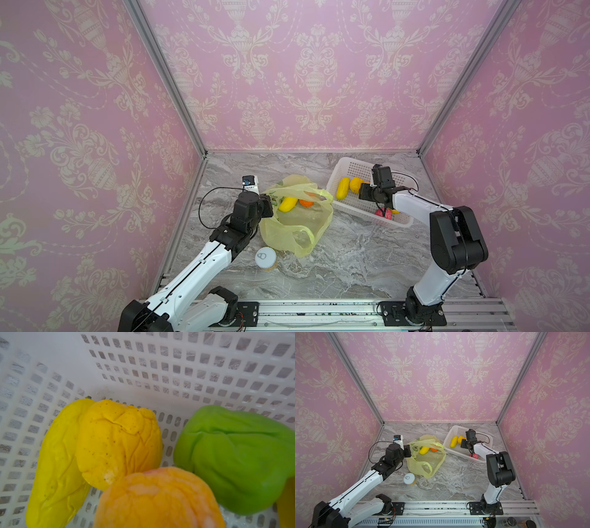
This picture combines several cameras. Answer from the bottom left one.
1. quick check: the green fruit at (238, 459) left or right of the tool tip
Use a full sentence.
In the photo, the green fruit at (238, 459) is found to the right of the gripper.
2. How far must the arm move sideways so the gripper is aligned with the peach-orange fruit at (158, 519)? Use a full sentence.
The side-to-side move that centers the gripper on the peach-orange fruit at (158, 519) is 0.1 centimetres to the right.
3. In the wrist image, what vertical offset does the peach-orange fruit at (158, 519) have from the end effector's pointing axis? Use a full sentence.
In the wrist view, the vertical jog that puts the tool tip in line with the peach-orange fruit at (158, 519) is 3.5 centimetres up.
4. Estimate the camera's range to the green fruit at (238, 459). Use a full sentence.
The green fruit at (238, 459) is at a depth of 7.9 centimetres.
